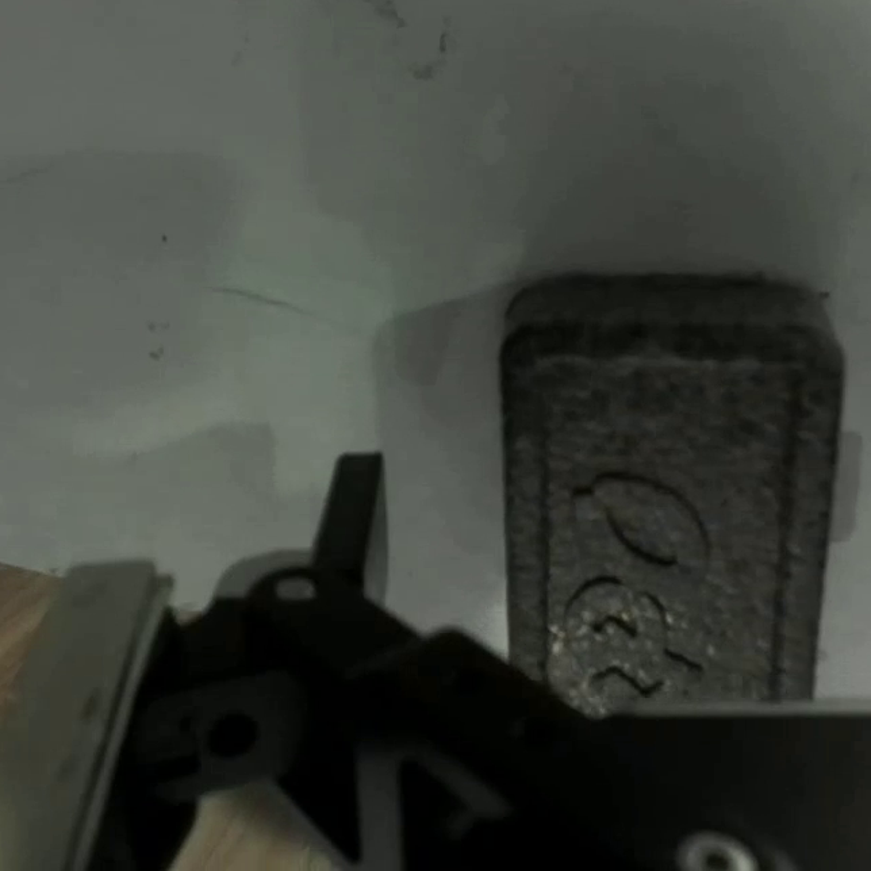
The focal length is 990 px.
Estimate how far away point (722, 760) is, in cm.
8.5
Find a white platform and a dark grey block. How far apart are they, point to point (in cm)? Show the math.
White platform: at (64, 304), depth ≈ 18.8 cm
Dark grey block: at (672, 426), depth ≈ 14.3 cm
Difference in the image plane ≈ 10.9 cm
Depth difference = 18.8 - 14.3 = 4.5 cm
Straight-line distance = sqrt(difference in the image plane^2 + depth difference^2) = sqrt(10.9^2 + 4.5^2) = 11.8 cm
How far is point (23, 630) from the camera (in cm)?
60.5
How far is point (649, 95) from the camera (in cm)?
15.8
